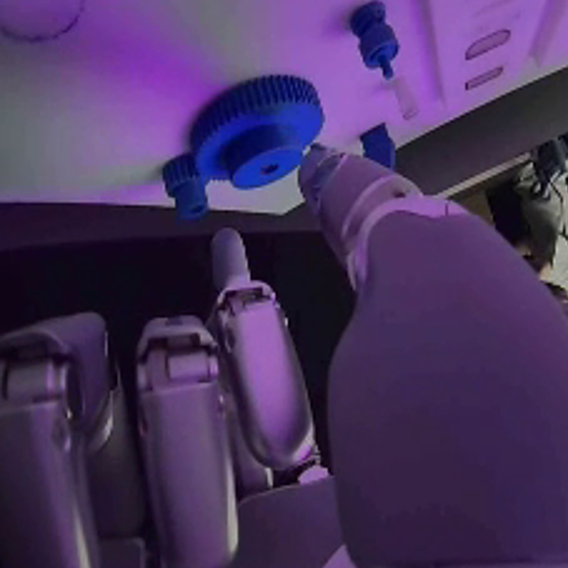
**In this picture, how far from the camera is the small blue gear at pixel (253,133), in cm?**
13.6 centimeters.

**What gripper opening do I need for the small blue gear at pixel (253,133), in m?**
0.056 meters.

